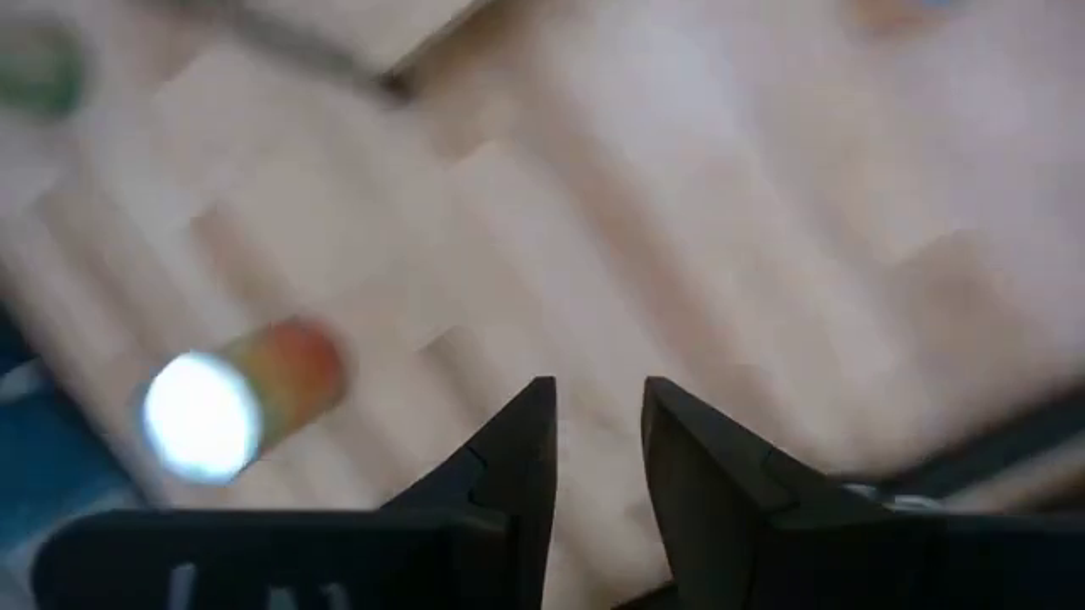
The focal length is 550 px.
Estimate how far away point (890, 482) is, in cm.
32.0
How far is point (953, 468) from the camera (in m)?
0.310
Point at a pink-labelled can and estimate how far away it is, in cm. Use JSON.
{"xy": [231, 397], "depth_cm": 26.4}
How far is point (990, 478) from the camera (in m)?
0.306
